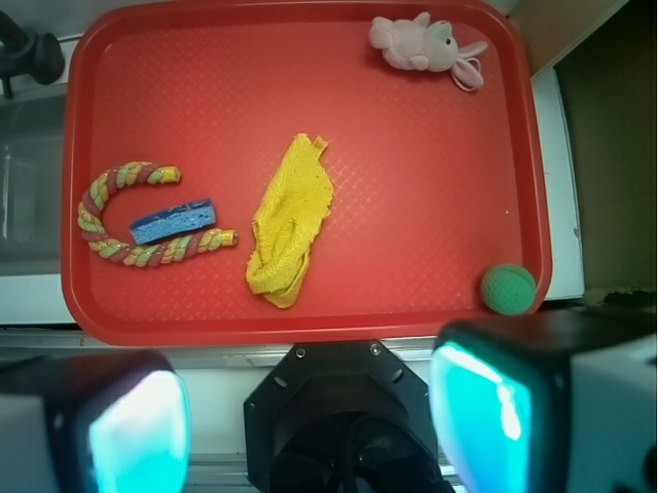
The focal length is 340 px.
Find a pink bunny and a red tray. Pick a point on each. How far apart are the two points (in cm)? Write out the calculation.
Pink bunny: at (414, 45), depth ~ 27.8 cm
Red tray: at (204, 87), depth ~ 30.2 cm
Gap across the image ~ 18.7 cm
Depth gap = 30.2 - 27.8 = 2.4 cm
Straight-line distance = sqrt(gap across the image**2 + depth gap**2) = sqrt(18.7**2 + 2.4**2) = 18.9 cm
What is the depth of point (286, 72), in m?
0.30
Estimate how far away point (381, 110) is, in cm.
30.1
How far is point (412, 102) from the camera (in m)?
0.30
